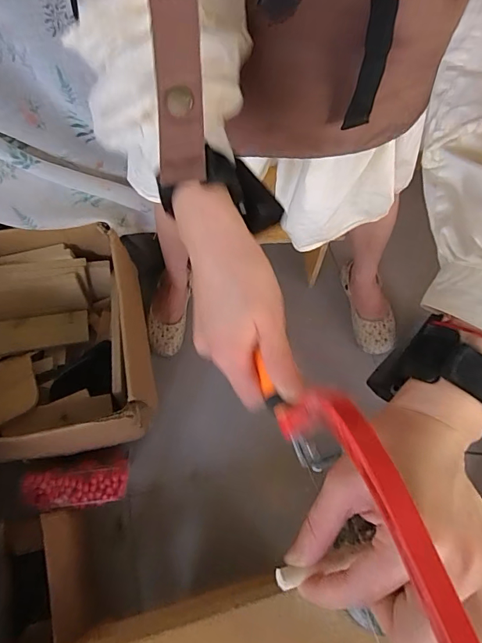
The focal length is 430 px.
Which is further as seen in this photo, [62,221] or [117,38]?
[62,221]

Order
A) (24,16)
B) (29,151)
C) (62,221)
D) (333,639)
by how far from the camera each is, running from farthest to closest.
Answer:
1. (62,221)
2. (29,151)
3. (24,16)
4. (333,639)

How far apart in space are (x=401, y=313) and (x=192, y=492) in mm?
646

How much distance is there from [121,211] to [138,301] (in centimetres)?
20.2

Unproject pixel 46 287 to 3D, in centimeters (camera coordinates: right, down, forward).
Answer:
(-42.3, -7.7, 89.4)

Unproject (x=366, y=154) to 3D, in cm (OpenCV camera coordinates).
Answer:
(15.4, -21.0, 52.7)

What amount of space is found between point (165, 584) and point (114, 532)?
142 mm

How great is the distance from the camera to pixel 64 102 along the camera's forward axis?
0.714 metres

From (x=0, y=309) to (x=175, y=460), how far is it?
504 millimetres

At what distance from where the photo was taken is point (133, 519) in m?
0.883

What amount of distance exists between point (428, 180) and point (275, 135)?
0.652ft

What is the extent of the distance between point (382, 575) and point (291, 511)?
730 mm

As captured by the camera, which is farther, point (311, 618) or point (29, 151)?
point (29, 151)

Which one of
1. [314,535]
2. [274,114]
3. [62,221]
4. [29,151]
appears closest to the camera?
[314,535]

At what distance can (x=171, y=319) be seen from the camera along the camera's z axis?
3.317ft

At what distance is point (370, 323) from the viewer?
102.4 centimetres

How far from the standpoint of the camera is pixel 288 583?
0.819ft

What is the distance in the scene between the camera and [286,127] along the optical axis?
0.448 metres

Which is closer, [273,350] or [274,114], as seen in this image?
[273,350]

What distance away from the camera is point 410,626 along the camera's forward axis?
0.207 m

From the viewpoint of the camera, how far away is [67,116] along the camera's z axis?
76.2 cm

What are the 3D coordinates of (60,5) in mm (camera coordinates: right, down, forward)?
(-278, -487, 596)

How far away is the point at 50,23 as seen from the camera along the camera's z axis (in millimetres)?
613
